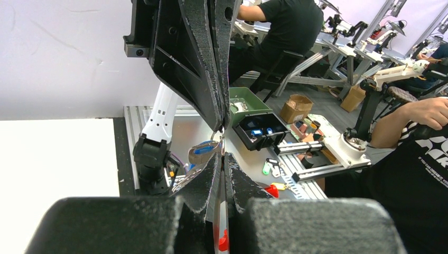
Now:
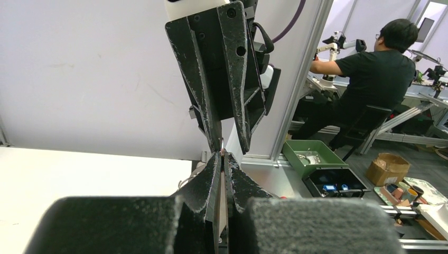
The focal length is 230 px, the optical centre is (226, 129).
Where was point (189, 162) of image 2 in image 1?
[110, 120]
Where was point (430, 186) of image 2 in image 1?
[325, 119]
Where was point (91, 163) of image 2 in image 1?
out of view
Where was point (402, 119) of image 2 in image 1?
[309, 63]
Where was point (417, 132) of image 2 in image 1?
[318, 74]
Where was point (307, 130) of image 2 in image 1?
[231, 76]
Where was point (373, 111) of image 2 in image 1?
[288, 56]
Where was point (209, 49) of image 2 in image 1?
moved
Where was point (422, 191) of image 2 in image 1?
[319, 124]
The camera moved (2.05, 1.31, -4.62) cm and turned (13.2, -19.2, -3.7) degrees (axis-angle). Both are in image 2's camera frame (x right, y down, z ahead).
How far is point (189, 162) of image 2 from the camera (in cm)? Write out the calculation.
In image 1: (110, 120)
Lens distortion: small
Corrected for the turn = (110, 120) rotated by (-13.2, 19.2, 3.7) degrees = (194, 168)
Shift in y = 168 - 162 = 6 px, too small to triangulate
Estimated depth ≈ 85.4 cm
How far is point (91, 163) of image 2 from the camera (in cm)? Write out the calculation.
In image 1: out of view, so can't triangulate
Estimated depth ≈ 75.5 cm
